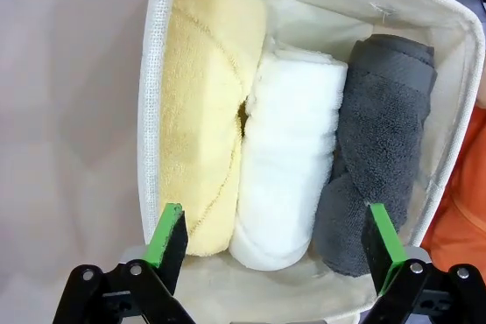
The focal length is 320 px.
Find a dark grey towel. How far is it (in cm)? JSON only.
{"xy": [383, 110], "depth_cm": 22.8}
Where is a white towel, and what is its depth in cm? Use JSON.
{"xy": [294, 99], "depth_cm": 23.1}
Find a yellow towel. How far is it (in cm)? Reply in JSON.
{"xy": [216, 29], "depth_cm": 19.2}
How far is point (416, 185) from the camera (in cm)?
25.5
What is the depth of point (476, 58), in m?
0.197
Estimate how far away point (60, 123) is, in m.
0.240
